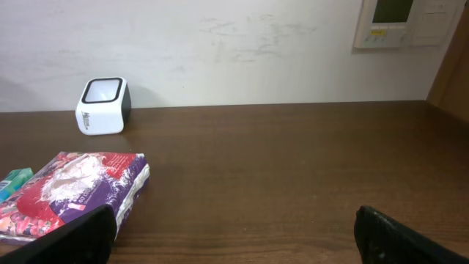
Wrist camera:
- end effector tip to the blue-green packet distance: 34.5 centimeters.
